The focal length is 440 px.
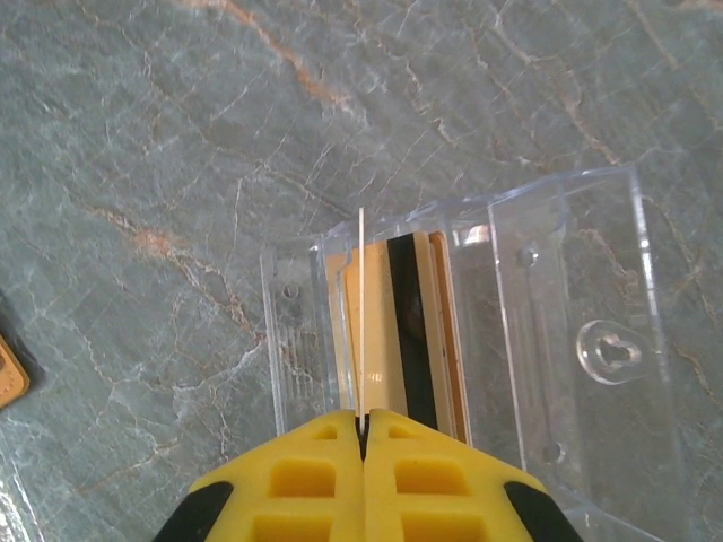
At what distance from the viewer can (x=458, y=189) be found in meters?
0.21

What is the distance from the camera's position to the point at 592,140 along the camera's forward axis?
229 millimetres

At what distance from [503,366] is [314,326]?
0.09 metres

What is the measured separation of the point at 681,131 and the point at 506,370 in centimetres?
16.6

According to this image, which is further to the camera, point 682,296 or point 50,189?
point 682,296

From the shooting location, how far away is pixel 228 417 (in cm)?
18.4

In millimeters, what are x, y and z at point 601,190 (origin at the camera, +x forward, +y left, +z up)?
(227, -122, 40)

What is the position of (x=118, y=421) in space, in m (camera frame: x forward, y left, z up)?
(0.176, 0.100, -0.062)

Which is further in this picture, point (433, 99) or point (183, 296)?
point (433, 99)

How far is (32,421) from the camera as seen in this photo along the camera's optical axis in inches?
6.72

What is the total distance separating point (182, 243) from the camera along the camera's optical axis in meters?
0.19

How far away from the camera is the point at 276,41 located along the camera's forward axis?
0.665 feet

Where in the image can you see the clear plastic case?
(565, 329)

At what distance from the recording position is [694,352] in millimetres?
228

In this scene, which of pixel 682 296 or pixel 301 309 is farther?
pixel 682 296

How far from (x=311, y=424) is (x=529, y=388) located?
0.520ft

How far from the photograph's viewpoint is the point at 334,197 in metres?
0.20

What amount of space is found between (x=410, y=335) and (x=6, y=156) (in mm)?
178
